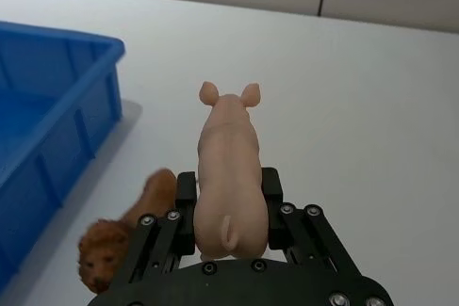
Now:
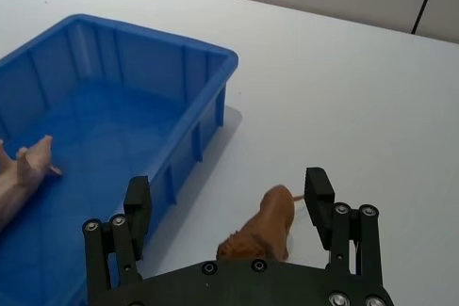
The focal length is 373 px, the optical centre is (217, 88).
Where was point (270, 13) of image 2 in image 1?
[178, 8]
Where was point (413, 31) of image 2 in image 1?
[318, 14]
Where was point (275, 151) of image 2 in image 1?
[176, 140]
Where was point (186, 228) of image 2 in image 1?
[73, 232]
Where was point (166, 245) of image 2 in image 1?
[49, 253]
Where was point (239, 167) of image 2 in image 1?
[137, 160]
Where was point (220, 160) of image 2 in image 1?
[116, 156]
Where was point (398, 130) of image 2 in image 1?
[301, 106]
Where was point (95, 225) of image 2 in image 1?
on the gripper
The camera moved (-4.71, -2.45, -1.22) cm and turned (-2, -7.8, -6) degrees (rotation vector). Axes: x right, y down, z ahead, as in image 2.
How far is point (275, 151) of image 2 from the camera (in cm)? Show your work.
Match in image 1: (176, 140)
Lens distortion: small
Without the rotation = (176, 140) rotated by (2, 7.8, 6) degrees = (222, 125)
Parallax in x = 222 - 275 = -53 px
Pixels from centre = 222 - 217 = 5 px
Depth = (focal length · move right - pixels from centre · move ahead) / parallax = (373 · (-4.71) - 5 · (-1.22)) / (-53) = (-1756.83 - (-6.1)) / (-53) = -1750.73 / (-53) = 33.0 cm
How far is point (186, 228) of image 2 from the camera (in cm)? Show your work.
Match in image 1: (73, 232)
Lens distortion: small
Without the rotation = (73, 232) rotated by (2, 7.8, 6) degrees = (117, 199)
Parallax in x = 117 - 186 = -69 px
Pixels from centre = 117 - 217 = -100 px
Depth = (focal length · move right - pixels from centre · move ahead) / parallax = (373 · (-4.71) - (-100) · (-1.22)) / (-69) = (-1756.83 - 122) / (-69) = -1878.83 / (-69) = 27.2 cm
